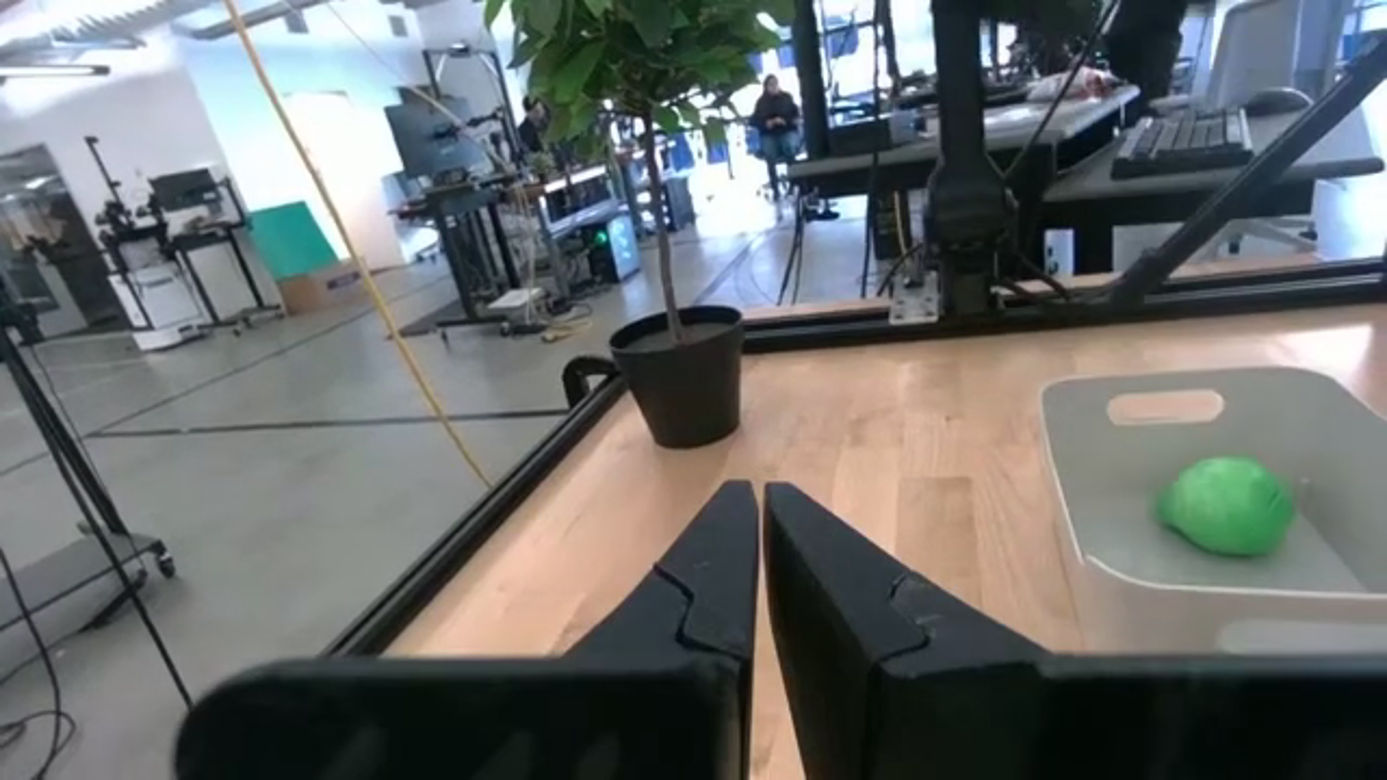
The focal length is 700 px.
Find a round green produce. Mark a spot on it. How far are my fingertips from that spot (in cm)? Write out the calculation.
Where the fingertips would meet: pixel (764, 520), depth ≈ 11.0 cm
Round green produce: pixel (1225, 505), depth ≈ 35.0 cm
Ahead = object depth − fingertip depth = 35.0 − 11.0 = 24.0 cm
Right of the fingertips ≈ 25.5 cm
Down from the fingertips ≈ 3.6 cm
Total distance = √(ahead² + right² + down²) = √(24.0² + 25.5² + 3.6²) = 35.2 cm
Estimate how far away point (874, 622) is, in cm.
6.4
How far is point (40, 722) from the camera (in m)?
1.893
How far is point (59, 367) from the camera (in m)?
5.660
